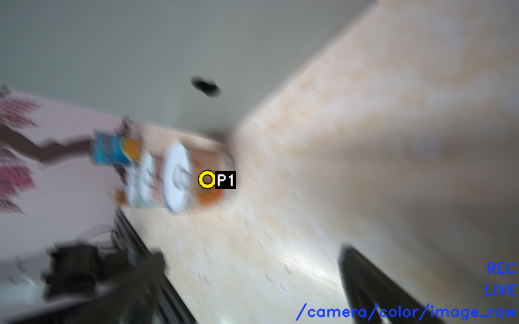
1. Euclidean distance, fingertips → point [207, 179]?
113mm
